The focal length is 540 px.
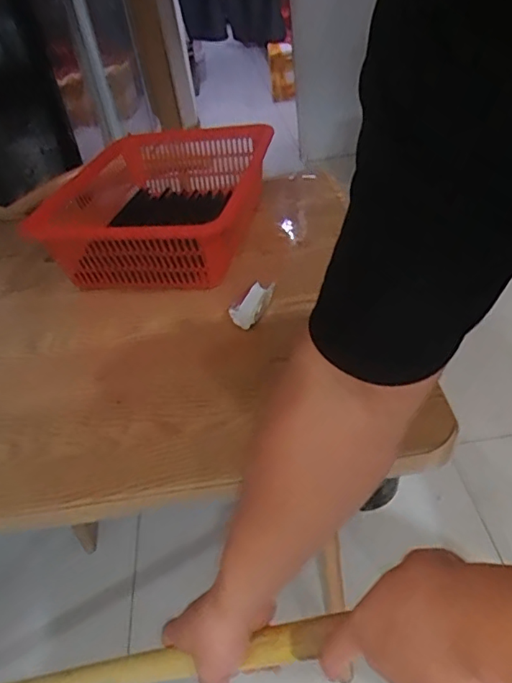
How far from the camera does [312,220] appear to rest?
90.2 cm

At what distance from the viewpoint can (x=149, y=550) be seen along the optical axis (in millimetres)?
1268

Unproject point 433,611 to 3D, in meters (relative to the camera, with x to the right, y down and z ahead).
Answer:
(0.098, 0.150, 0.300)

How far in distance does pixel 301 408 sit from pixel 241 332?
348mm

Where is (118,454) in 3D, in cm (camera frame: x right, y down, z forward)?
(-14.0, 11.4, 54.7)

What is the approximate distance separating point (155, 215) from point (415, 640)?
817 millimetres

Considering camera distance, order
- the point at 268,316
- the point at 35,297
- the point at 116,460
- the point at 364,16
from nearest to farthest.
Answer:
1. the point at 116,460
2. the point at 268,316
3. the point at 35,297
4. the point at 364,16

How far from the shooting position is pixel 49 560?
3.896 feet

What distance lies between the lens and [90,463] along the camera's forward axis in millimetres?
544

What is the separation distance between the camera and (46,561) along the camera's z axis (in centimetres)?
118.6

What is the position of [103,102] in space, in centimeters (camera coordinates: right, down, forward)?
(-69.9, -109.3, 246.7)

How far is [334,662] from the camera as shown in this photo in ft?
1.28

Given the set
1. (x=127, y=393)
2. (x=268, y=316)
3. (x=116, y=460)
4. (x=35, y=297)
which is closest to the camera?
(x=116, y=460)

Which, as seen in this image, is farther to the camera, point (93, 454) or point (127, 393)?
point (127, 393)

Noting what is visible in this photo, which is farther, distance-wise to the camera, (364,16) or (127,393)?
(364,16)

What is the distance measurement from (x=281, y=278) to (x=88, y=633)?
88.1cm

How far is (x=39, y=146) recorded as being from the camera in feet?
7.00

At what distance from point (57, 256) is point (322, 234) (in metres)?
0.43

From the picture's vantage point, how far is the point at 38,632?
3.711ft

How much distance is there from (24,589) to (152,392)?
0.82 m

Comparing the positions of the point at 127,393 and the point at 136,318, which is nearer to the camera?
the point at 127,393

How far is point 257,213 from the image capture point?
843 mm

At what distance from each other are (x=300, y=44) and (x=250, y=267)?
2094 millimetres
